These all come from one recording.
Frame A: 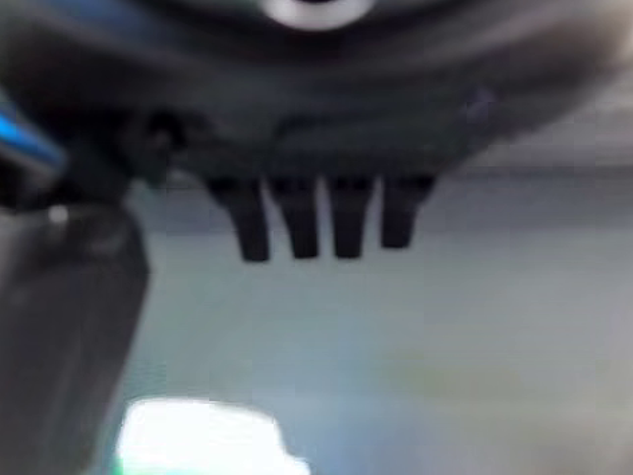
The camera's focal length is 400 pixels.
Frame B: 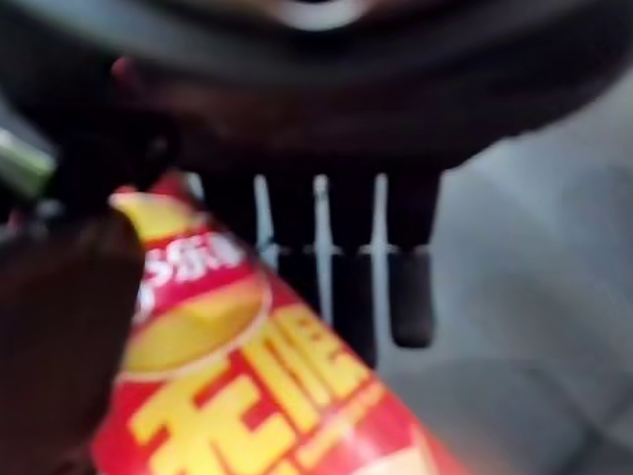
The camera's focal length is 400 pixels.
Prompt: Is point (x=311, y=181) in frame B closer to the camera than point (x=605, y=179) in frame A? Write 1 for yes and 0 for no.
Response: 1

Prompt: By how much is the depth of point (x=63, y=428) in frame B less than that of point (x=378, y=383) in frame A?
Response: 31.0 cm.

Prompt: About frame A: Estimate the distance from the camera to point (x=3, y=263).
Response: About 5.1 cm.

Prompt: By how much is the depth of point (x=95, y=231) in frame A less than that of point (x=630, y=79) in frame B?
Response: 19.0 cm.

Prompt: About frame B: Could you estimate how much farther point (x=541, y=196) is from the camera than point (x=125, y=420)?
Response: About 16.7 cm.

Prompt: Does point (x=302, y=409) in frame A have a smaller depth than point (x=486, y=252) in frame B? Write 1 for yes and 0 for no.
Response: 0

